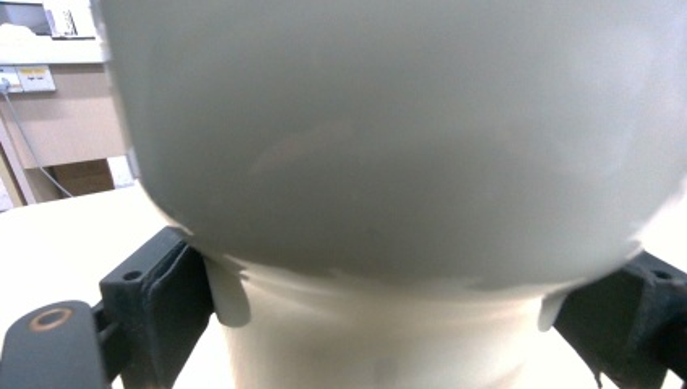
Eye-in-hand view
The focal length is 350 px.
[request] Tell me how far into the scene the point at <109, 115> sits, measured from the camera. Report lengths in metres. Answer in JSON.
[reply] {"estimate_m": 1.34}
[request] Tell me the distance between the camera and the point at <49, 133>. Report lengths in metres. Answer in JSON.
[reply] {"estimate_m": 1.26}
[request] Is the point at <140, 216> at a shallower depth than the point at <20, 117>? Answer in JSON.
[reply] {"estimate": true}
